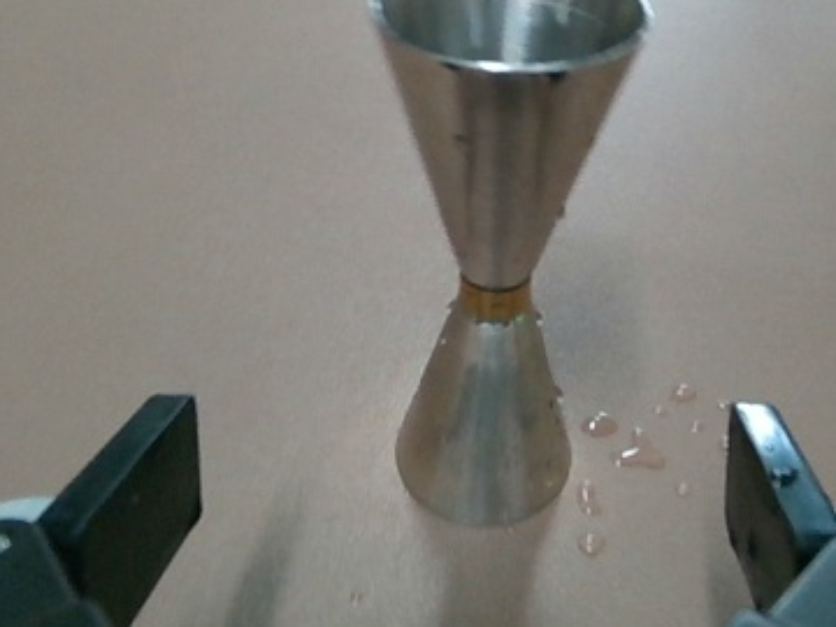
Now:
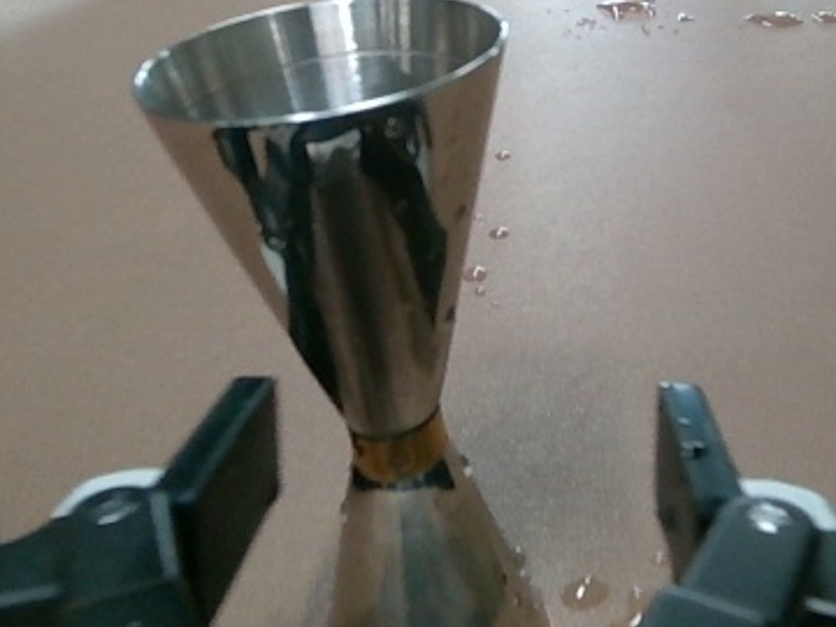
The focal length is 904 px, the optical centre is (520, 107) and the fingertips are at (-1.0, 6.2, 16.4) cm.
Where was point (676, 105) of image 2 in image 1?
[715, 35]
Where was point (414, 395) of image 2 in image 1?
[519, 264]
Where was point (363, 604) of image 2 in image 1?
[447, 405]
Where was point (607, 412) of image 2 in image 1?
[628, 294]
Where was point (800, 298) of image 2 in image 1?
[799, 229]
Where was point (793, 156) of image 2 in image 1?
[812, 103]
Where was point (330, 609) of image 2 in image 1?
[413, 401]
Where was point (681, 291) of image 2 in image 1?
[700, 205]
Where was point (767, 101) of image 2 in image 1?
[797, 45]
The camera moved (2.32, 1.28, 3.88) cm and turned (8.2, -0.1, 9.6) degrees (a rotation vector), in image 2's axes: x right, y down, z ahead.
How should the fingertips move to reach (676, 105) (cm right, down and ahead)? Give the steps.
In image 1: (715, 35)
Lens distortion: small
With the camera's turn undone = (715, 35) rotated by (-8.2, 0.1, -9.6) degrees = (712, 132)
Parallax in x = 712 - 676 = 36 px
Pixels from centre = 712 - 520 = 192 px
Depth = (focal length * move right - pixels from centre * move ahead) / parallax = (904 * 2.32 - 192 * 3.88) / 36 = (2097.28 - 744.96) / 36 = 1352.32 / 36 = 37.6 cm
Right of the camera = (x - centre x) * depth / focal length = (676 - 520) * 37.6 / 904 = 6.5 cm
Down from the camera = (y - centre y) * depth / focal length = (105 - 107) * 37.6 / 904 = -0.1 cm
From the fingertips = (right, down, depth) - fingertips = (6.5, -0.1, 37.6) - (-1.0, 6.2, 16.4) = (7.5, -6.3, 21.2) cm
Between the fingers? no
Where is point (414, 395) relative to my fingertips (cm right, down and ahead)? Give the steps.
In image 1: (519, 264)
Lens distortion: small
With the camera's turn undone = (519, 264) rotated by (-8.2, 0.1, -9.6) degrees = (559, 399)
Parallax in x = 559 - 414 = 145 px
Pixels from centre = 559 - 520 = 39 px
Depth = (focal length * move right - pixels from centre * move ahead) / parallax = (904 * 2.32 - 39 * 3.88) / 145 = (2097.28 - 151.32) / 145 = 1945.96 / 145 = 13.4 cm
Right of the camera = (x - centre x) * depth / focal length = (414 - 520) * 13.4 / 904 = -1.6 cm
Down from the camera = (y - centre y) * depth / focal length = (395 - 107) * 13.4 / 904 = 4.3 cm
From the fingertips = (right, down, depth) - fingertips = (-1.6, 4.3, 13.4) - (-1.0, 6.2, 16.4) = (-0.6, -1.9, -3.0) cm
Between the fingers? no
